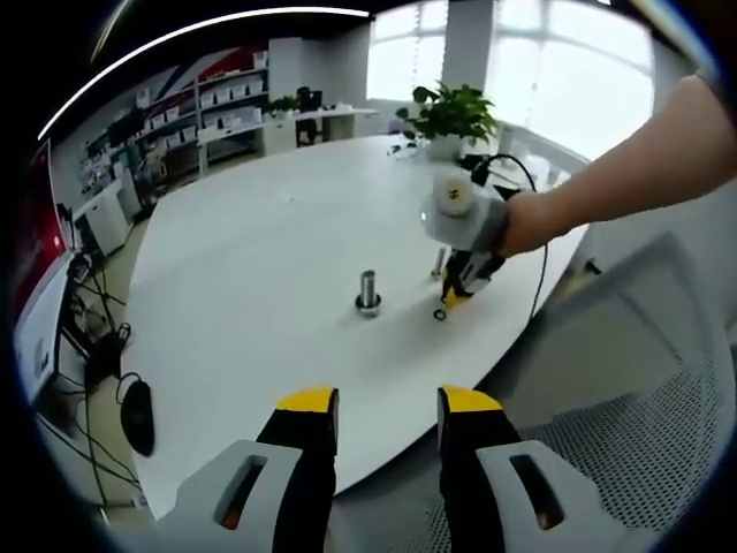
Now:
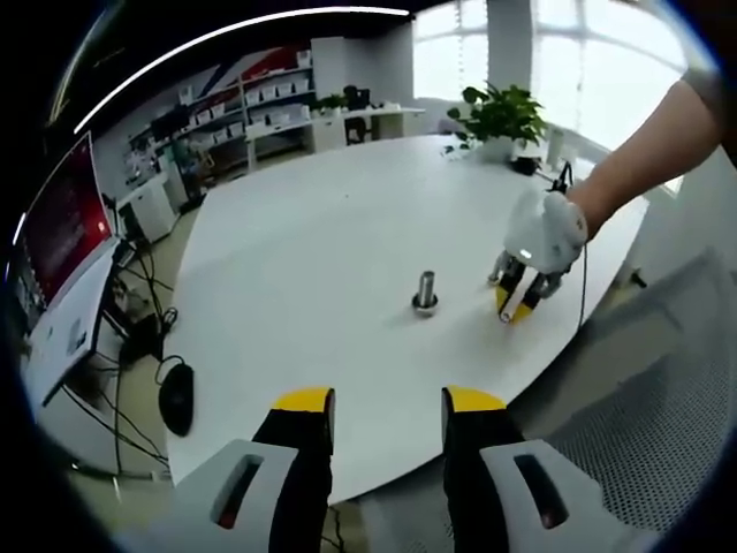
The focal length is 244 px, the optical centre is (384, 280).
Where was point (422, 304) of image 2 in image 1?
[365, 305]
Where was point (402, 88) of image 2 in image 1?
[355, 89]
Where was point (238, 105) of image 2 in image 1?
[192, 108]
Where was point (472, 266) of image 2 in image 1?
[417, 264]
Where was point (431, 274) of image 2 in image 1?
[371, 274]
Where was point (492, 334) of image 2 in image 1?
[439, 330]
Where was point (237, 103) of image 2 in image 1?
[191, 106]
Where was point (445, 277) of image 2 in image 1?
[389, 276]
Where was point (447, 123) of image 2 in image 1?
[397, 123]
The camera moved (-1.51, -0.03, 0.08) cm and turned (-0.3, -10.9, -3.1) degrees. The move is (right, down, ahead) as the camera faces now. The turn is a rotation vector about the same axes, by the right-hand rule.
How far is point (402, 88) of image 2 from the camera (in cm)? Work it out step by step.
Match in image 1: (355, 89)
Lens distortion: too large to triangulate
Estimated depth ≈ 352.2 cm
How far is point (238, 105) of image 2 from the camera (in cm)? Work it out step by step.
Match in image 1: (192, 108)
Lens distortion: too large to triangulate
Estimated depth ≈ 344.6 cm
